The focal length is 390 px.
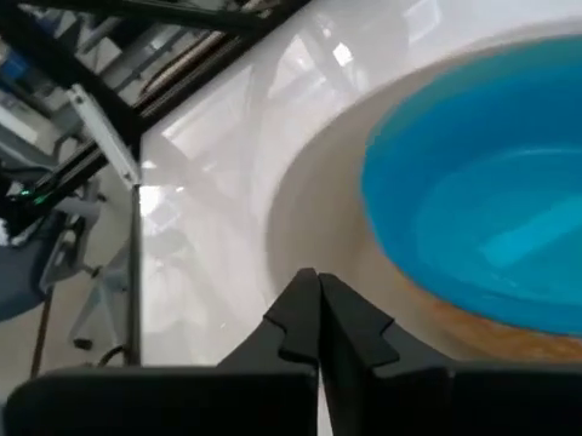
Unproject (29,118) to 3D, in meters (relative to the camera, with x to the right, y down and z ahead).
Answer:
(-1.892, -0.724, 2.774)

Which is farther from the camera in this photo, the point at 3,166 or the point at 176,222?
the point at 3,166

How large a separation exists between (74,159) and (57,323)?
6.084 feet

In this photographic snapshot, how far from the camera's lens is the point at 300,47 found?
473 mm

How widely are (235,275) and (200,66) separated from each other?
0.362m

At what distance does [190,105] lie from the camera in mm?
547

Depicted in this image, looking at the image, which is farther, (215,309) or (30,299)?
(30,299)

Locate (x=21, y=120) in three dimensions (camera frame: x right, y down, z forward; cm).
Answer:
(-192.9, -69.7, 273.6)

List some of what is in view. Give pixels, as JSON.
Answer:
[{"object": "grey-beige bowl", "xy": [289, 250]}, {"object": "light blue bowl", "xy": [519, 206]}]

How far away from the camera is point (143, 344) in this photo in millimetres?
326

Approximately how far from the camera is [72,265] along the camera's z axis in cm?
143.6

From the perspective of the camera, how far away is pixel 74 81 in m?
0.492

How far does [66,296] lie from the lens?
7.176 ft

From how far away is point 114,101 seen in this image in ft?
1.734

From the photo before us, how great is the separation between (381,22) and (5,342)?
2.730 metres

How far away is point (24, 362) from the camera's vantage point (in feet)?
6.605

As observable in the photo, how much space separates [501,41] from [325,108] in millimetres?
151

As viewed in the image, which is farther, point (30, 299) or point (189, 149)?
point (30, 299)
